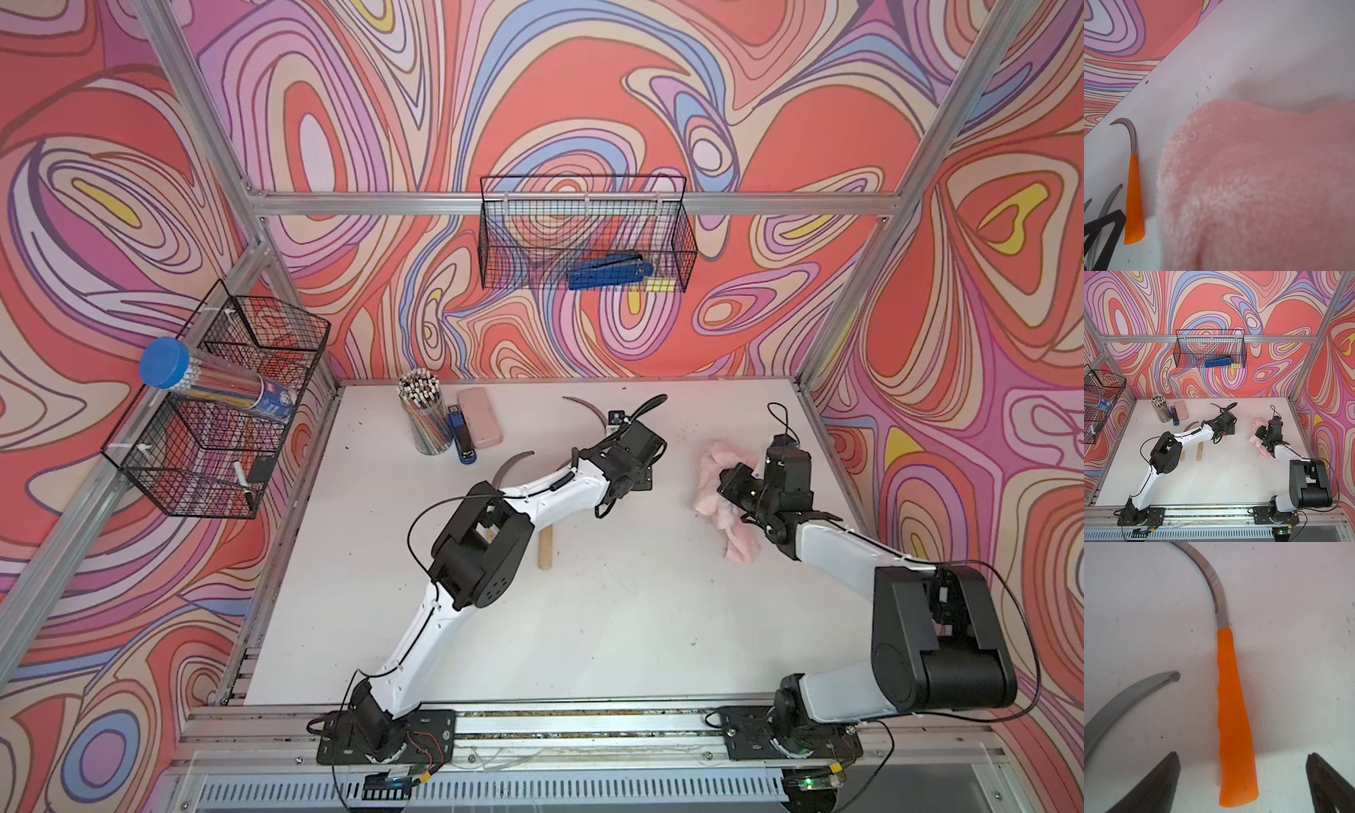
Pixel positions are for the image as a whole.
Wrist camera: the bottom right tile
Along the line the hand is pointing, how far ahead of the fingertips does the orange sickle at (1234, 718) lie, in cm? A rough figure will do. about 4 cm
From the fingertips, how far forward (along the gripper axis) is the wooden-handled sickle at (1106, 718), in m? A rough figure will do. about 0.04 m
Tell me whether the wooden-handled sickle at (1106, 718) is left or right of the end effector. left
